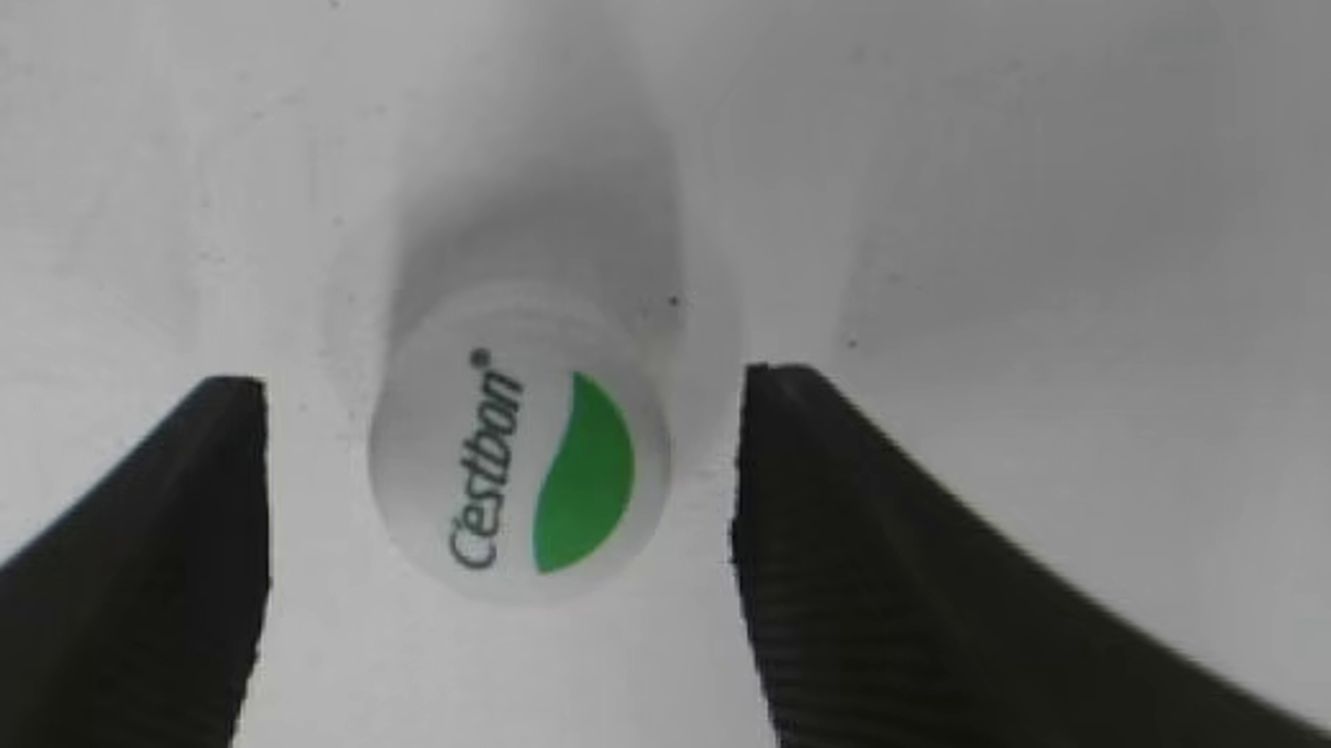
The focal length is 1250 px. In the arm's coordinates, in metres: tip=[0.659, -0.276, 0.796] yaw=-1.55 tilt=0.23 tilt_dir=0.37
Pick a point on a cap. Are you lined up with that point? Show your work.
Cap: at (523, 431)
Going straight down, the gripper lands at: (506, 462)
Offset right in the picture ~ 0.002 m
Offset up in the picture ~ 0.004 m
Picture right, in the arm's axes = (cos(yaw), sin(yaw)) = (cos(-1.55), sin(-1.55)) = (0.021, -1.000)
Picture up, in the arm's axes = (-sin(yaw), cos(yaw)) = (1.000, 0.021)
Move = offset right * picture right + offset up * picture up = 0.002 * (0.021, -1.000) + 0.004 * (1.000, 0.021) = (0.004, -0.002) m
Goal = tip + move = (0.659, -0.276) + (0.004, -0.002) = (0.663, -0.278) m
Distance to move = sqrt(0.004**2 + (-0.002)**2) = 0.004 m
Lined up (within 0.02 m)? 0.004 < 0.02, so yes
